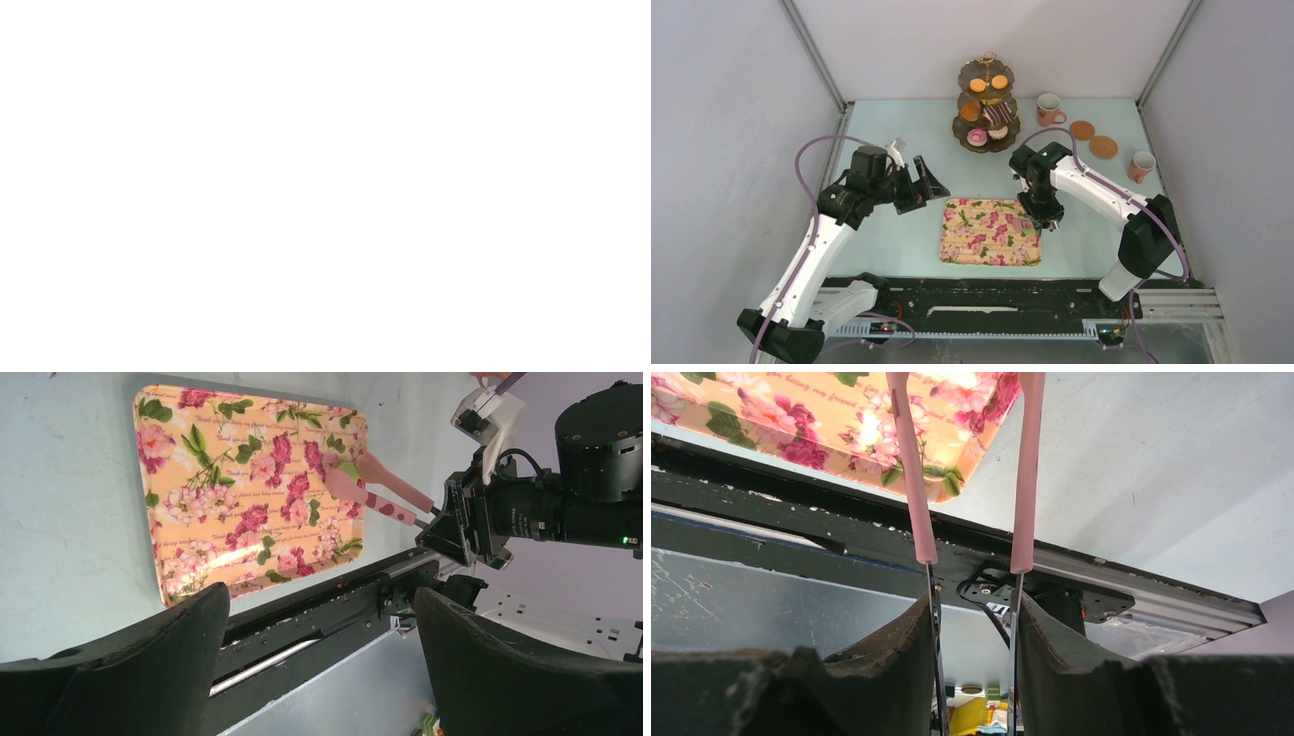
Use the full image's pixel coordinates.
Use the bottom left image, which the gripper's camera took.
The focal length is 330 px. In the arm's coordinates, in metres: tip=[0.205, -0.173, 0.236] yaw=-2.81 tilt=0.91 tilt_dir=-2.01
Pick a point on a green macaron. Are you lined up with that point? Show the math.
Green macaron: at (348, 470)
Where the gripper would land if lowered straight down: (162, 524)
Gap right in the image ≈ 0.244 m
Gap up in the image ≈ 0.046 m
Image right, in the arm's axes = (cos(yaw), sin(yaw)) = (cos(-2.81), sin(-2.81)) = (-0.946, -0.326)
Image up, in the arm's axes = (-sin(yaw), cos(yaw)) = (0.326, -0.946)
Move = gap right × image right + gap up × image up = 0.244 × (-0.946, -0.326) + 0.046 × (0.326, -0.946) = (-0.216, -0.123) m
Target = tip + move = (0.205, -0.173) + (-0.216, -0.123) = (-0.011, -0.296) m
Distance to move = √((-0.216)² + (-0.123)²) = 0.249 m
Lined up (within 0.02 m)? 0.249 ≥ 0.02, so no
